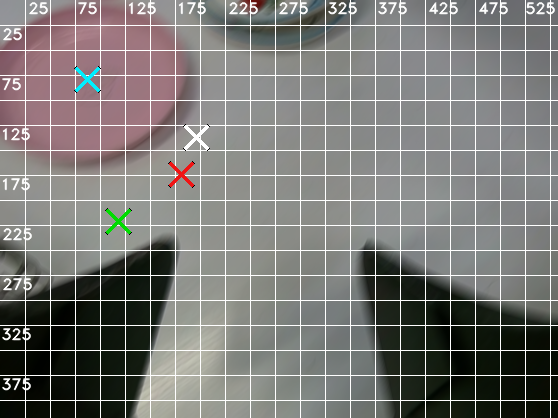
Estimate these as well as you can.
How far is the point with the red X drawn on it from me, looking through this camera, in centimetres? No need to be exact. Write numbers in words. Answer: Thirty-four centimetres
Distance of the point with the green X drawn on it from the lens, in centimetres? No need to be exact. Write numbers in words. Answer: Thirty-two centimetres
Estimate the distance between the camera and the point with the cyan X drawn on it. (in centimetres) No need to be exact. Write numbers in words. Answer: Thirty-seven centimetres
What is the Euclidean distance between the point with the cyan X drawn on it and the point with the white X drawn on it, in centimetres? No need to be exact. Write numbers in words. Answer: Fourteen centimetres
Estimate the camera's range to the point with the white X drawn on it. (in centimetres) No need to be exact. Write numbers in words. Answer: Thirty-six centimetres
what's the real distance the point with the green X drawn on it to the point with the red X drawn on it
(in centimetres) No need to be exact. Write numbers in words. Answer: Seven centimetres
